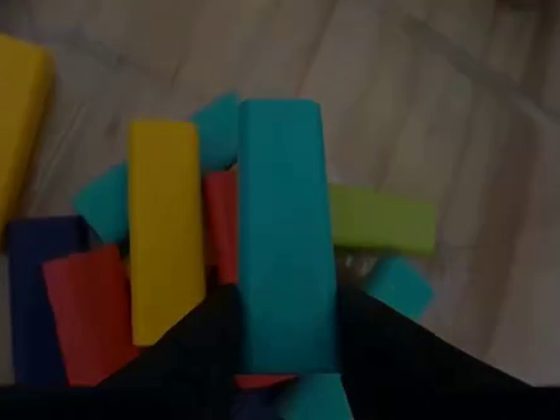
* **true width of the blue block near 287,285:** 0.022 m
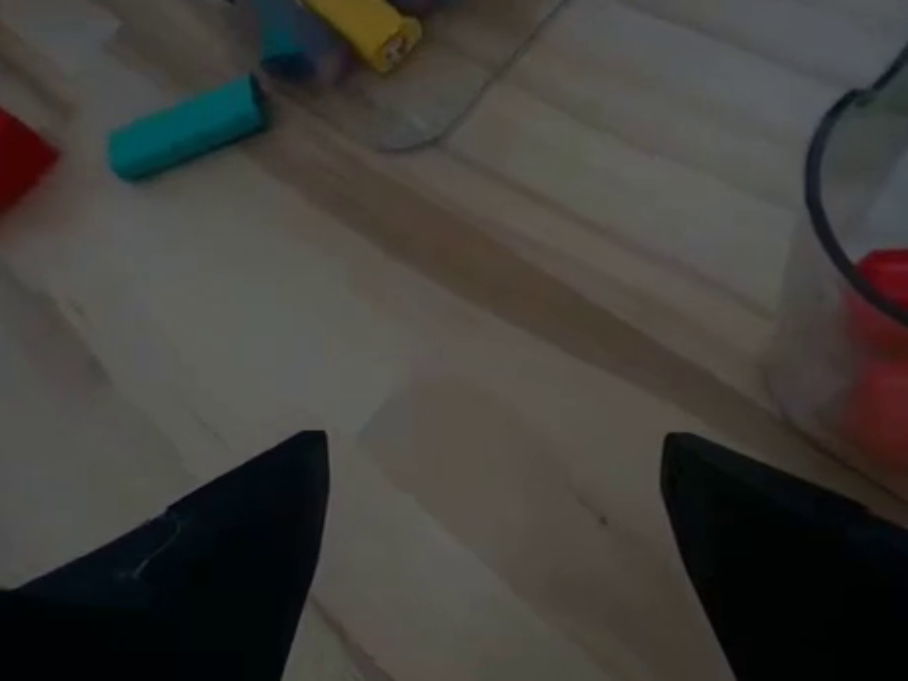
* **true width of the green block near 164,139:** 0.025 m
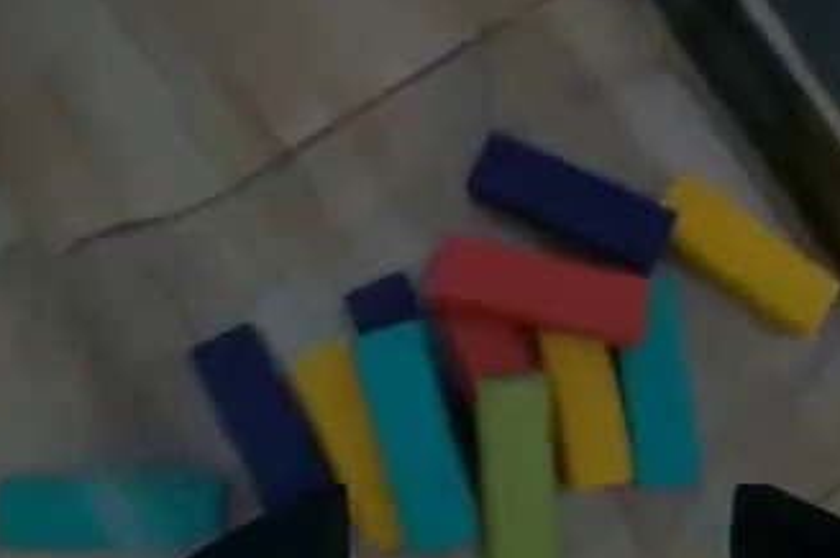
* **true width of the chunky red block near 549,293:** 0.025 m
